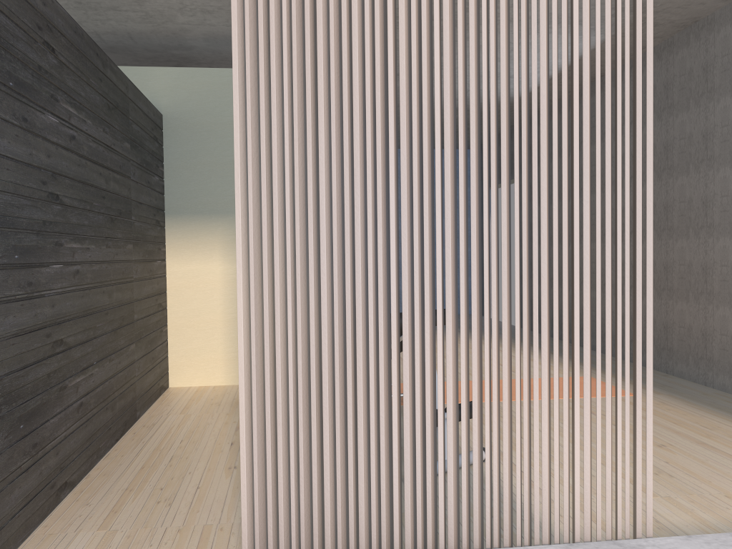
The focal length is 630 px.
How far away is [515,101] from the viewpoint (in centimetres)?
164

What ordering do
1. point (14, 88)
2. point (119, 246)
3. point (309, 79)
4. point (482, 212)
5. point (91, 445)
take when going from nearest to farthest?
point (309, 79) → point (14, 88) → point (91, 445) → point (119, 246) → point (482, 212)

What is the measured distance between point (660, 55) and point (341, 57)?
15.2 ft

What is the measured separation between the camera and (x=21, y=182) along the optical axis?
234cm

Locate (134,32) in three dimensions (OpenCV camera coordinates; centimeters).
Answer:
(-178, -187, 489)

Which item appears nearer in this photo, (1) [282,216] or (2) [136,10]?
(1) [282,216]

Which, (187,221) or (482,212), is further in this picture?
(482,212)

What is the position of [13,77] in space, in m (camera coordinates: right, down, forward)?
(-1.27, -0.71, 2.29)

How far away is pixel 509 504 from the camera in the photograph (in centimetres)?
169

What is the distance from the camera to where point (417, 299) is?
163 cm

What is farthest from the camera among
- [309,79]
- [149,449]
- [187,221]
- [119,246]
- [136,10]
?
[187,221]

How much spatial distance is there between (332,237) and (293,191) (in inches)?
6.0

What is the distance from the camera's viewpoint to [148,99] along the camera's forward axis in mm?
4462

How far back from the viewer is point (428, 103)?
1628mm

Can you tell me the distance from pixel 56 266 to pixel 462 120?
191 cm

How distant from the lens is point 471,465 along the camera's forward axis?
307 centimetres

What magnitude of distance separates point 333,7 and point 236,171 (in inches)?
18.7

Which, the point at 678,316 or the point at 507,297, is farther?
the point at 678,316

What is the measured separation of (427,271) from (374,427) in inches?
16.7

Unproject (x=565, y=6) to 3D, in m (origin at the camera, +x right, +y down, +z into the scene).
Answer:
(0.52, -0.70, 1.65)

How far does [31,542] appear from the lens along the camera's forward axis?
2.31 m

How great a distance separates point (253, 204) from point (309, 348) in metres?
0.40

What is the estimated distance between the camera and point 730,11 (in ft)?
14.6
